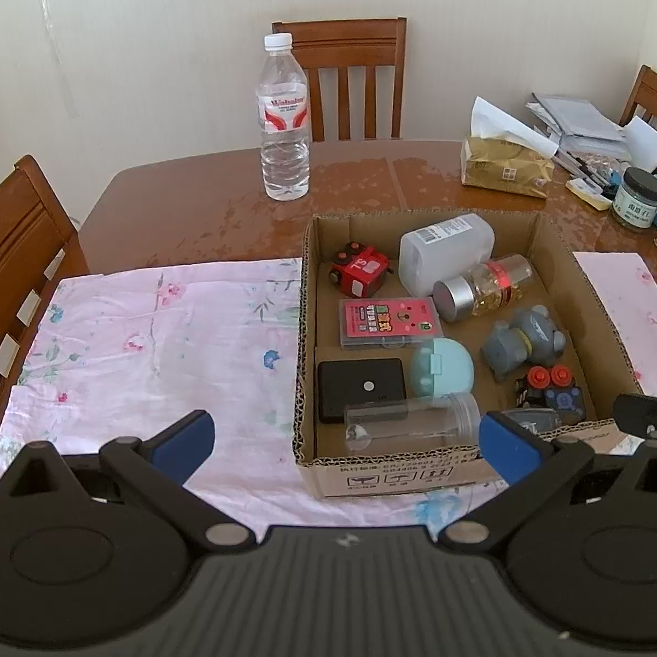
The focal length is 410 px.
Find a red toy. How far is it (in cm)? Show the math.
Location: (359, 269)
Edge pixels: (335, 254), (381, 286)
Apparent size = √((381 − 335)² + (286 − 254)²) = 56 px
Actual size ≈ 5.2 cm
Depth = focal length × actual size ÷ apparent size = 410 × 5.2 ÷ 56 = 38.1 cm
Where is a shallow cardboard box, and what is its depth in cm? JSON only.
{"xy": [596, 356], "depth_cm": 30.1}
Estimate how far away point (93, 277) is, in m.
0.433
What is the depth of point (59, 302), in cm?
40.7
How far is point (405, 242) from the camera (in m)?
0.360
